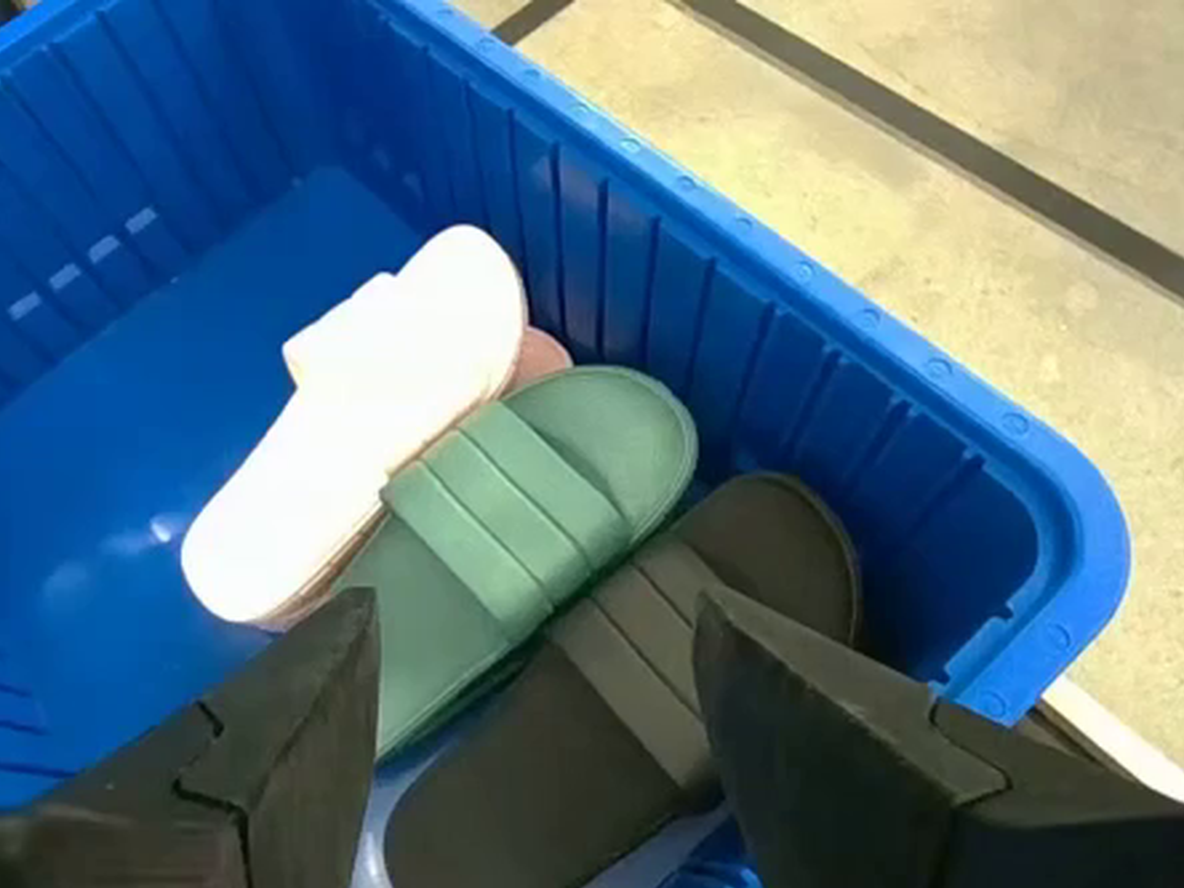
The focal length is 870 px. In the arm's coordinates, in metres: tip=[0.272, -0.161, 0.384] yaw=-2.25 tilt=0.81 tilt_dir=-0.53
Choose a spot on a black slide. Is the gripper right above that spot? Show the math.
Black slide: pixel (577, 769)
Going straight down, the gripper lands at: (605, 807)
Gap right in the image ~ -0.010 m
Gap up in the image ~ 0.016 m
Image right, in the arm's axes = (cos(yaw), sin(yaw)) = (cos(-2.25), sin(-2.25)) = (-0.628, -0.778)
Image up, in the arm's axes = (-sin(yaw), cos(yaw)) = (0.778, -0.628)
Move = gap right * image right + gap up * image up = -0.010 * (-0.628, -0.778) + 0.016 * (0.778, -0.628) = (0.019, -0.002) m
New position = tip + move = (0.272, -0.161) + (0.019, -0.002) = (0.291, -0.163) m
Distance to move = sqrt(0.019**2 + (-0.002)**2) = 0.019 m
Lined up (within 0.02 m)? 0.019 < 0.02, so yes
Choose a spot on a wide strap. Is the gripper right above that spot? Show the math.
Wide strap: pixel (513, 518)
Going straight down, the gripper lands at: (605, 807)
Gap right in the image ~ -0.032 m
Gap up in the image ~ 0.118 m
Image right, in the arm's axes = (cos(yaw), sin(yaw)) = (cos(-2.25), sin(-2.25)) = (-0.628, -0.778)
Image up, in the arm's axes = (-sin(yaw), cos(yaw)) = (0.778, -0.628)
Move = gap right * image right + gap up * image up = -0.032 * (-0.628, -0.778) + 0.118 * (0.778, -0.628) = (0.112, -0.049) m
New position = tip + move = (0.272, -0.161) + (0.112, -0.049) = (0.384, -0.210) m
Distance to move = sqrt(0.112**2 + (-0.049)**2) = 0.122 m
Lined up (within 0.02 m)? 0.122 >= 0.02, so no
